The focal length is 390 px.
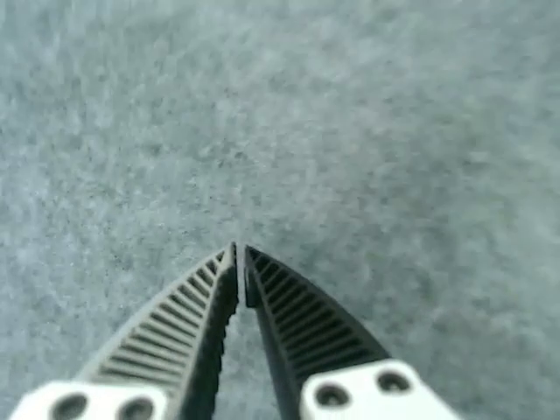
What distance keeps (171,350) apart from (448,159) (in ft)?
0.418

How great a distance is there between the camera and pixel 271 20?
0.541ft

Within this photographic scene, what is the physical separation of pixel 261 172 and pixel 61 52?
0.093 meters

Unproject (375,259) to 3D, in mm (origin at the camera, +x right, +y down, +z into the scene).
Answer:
(36, 18, 151)

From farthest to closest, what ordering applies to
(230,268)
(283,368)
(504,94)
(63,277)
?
(504,94)
(63,277)
(230,268)
(283,368)

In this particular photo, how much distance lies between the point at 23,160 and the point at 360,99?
133 mm

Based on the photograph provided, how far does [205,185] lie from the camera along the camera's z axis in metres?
0.152

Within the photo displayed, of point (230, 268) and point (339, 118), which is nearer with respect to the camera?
point (230, 268)

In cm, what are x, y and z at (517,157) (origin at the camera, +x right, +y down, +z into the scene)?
(9.6, -2.2, 16.1)

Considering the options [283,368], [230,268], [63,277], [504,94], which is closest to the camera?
[283,368]

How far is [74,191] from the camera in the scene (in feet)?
0.491

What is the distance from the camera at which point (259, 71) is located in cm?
16.1

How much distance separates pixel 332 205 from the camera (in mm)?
153

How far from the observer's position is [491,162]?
0.160 meters

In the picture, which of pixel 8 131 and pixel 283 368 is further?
pixel 8 131

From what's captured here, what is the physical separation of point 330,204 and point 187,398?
0.095m

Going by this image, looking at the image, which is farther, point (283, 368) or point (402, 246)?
point (402, 246)

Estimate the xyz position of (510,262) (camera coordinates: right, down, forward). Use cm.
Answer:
(8.9, 2.0, 15.4)

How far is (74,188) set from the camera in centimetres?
15.0

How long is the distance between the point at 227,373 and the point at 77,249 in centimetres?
7.1

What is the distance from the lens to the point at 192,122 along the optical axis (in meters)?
0.156

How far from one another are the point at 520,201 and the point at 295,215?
90 mm

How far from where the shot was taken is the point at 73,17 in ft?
0.526
